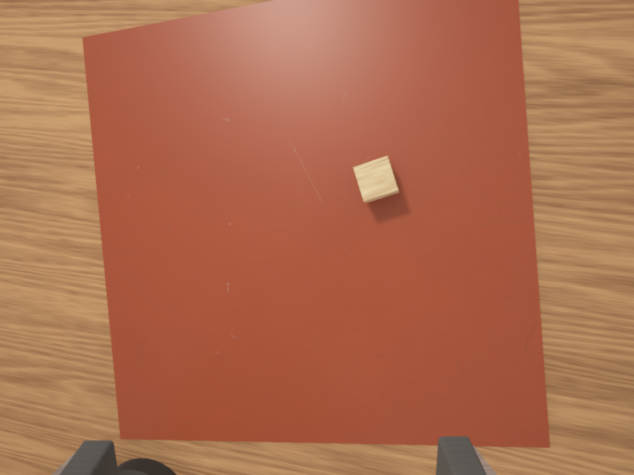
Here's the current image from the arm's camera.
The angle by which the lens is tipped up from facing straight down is 12 degrees.
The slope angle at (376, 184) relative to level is 0 degrees.
